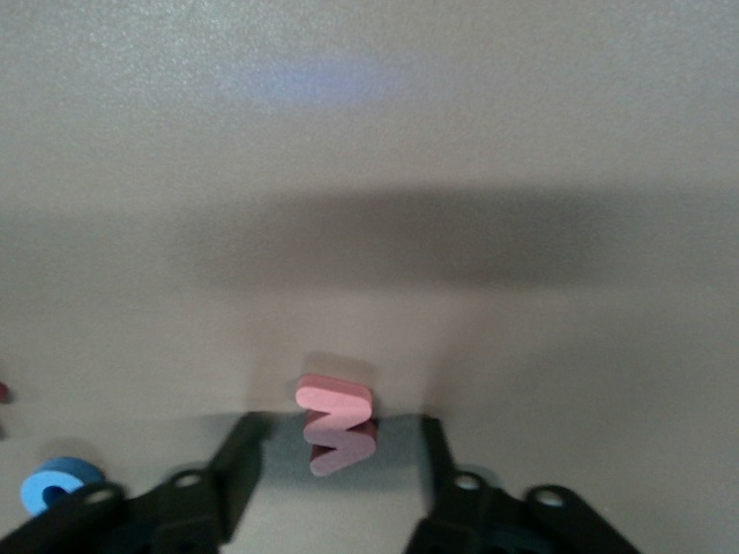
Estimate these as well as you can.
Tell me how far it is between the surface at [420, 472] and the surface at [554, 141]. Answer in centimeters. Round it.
Approx. 11 cm.
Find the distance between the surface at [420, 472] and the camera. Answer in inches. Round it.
Approx. 6 in.
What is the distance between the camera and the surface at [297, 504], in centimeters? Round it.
Approx. 16 cm.
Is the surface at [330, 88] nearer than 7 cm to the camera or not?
No.
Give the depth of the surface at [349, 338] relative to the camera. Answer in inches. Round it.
Approx. 6 in.
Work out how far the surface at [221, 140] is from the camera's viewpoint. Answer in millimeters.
Approx. 127 mm.
